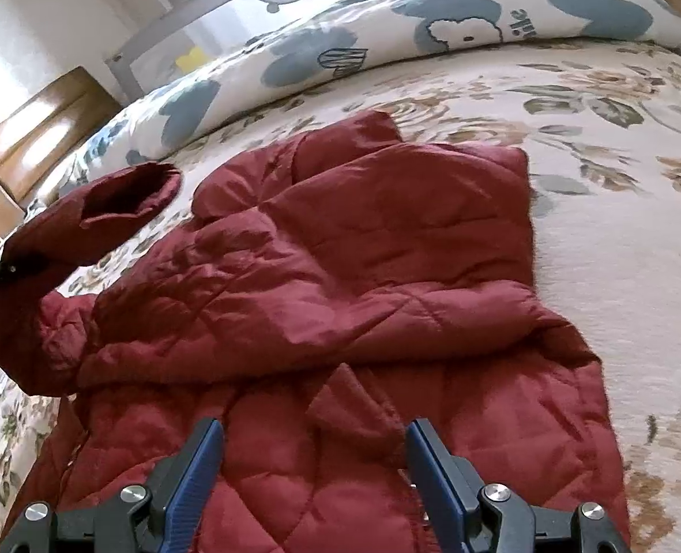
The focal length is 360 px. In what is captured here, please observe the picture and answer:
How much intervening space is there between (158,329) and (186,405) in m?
0.075

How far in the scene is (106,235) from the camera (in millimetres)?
170

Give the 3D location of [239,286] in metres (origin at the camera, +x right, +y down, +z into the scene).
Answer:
(-0.071, 0.006, 0.243)

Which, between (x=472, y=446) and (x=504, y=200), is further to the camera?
(x=504, y=200)

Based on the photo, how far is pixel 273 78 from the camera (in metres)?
0.701

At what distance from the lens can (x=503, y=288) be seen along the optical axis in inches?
7.17

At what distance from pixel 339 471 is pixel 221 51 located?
1.661 meters

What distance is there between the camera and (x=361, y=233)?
0.794ft

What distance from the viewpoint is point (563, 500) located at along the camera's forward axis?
0.101 m

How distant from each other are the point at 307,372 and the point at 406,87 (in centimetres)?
53.4

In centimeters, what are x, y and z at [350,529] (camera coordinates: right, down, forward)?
(0.7, 11.3, 13.1)

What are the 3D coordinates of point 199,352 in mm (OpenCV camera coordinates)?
(-95, 49, 222)

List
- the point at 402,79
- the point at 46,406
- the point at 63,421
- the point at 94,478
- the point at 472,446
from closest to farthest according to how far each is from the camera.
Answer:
1. the point at 472,446
2. the point at 94,478
3. the point at 63,421
4. the point at 46,406
5. the point at 402,79

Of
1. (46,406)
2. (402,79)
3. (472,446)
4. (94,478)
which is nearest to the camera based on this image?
(472,446)

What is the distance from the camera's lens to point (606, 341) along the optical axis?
0.172 m

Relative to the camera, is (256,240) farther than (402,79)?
No

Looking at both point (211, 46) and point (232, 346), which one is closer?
point (232, 346)

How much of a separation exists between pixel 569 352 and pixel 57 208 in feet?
0.980

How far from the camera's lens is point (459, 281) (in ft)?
0.678

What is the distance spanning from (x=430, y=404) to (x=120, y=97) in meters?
1.974

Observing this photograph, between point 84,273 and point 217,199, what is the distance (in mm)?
450

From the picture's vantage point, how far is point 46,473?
21.6 centimetres

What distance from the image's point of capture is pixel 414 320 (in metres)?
0.181
